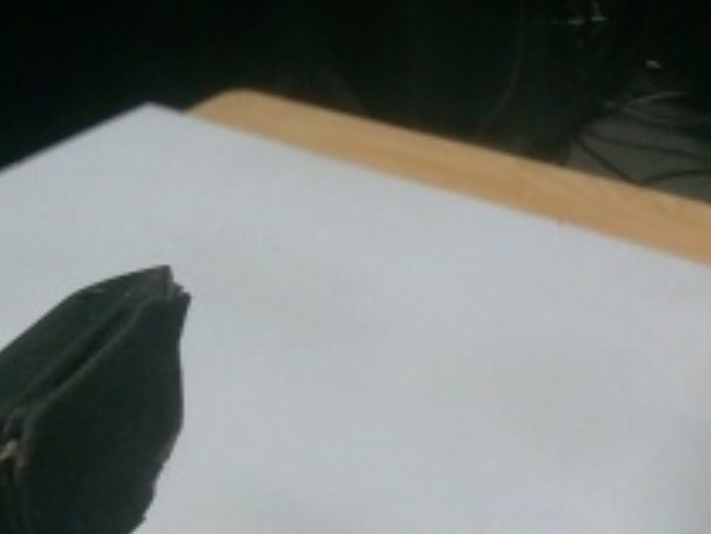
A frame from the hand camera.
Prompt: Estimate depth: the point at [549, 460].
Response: about 29.7 cm

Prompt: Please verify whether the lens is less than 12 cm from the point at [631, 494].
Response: no

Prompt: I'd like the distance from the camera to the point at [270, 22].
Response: about 160.0 cm

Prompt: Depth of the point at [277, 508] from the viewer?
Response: about 29.7 cm

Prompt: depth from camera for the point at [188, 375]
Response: about 36.8 cm

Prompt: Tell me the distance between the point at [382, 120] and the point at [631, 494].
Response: about 145.8 cm

